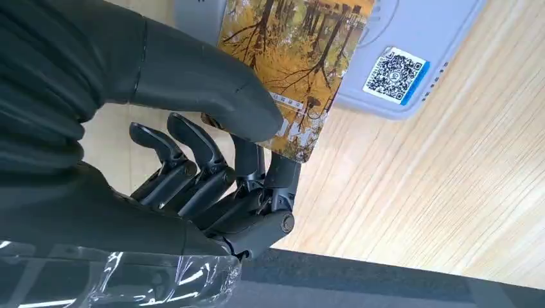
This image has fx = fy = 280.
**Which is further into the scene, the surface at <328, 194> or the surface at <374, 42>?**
The surface at <328, 194>.

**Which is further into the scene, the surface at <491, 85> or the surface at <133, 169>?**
The surface at <133, 169>.

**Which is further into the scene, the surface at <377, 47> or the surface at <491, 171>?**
The surface at <491, 171>.

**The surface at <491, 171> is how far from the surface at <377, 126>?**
Roughly 9.8 cm.

